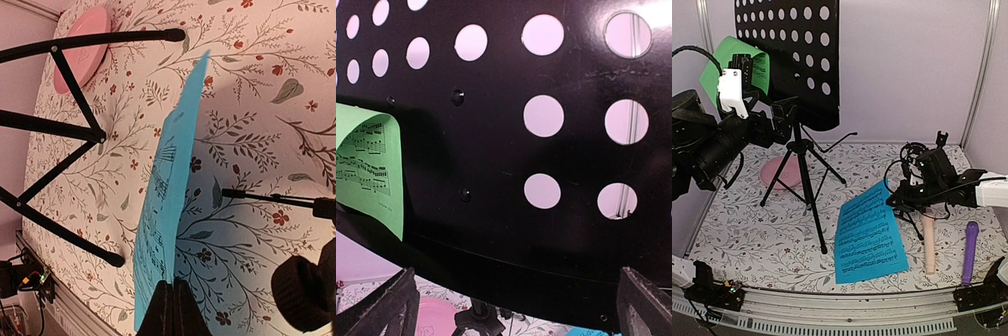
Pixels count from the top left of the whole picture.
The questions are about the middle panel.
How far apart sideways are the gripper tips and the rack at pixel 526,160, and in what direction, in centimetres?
Roughly 0.5 centimeters to the right.

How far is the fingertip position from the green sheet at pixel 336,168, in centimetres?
Around 24.0 centimeters to the green sheet at pixel 336,168.

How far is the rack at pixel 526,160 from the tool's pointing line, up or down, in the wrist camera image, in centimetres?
A correction of 3.2 centimeters up.

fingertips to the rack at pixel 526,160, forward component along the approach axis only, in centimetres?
Looks like 5.9 centimeters.

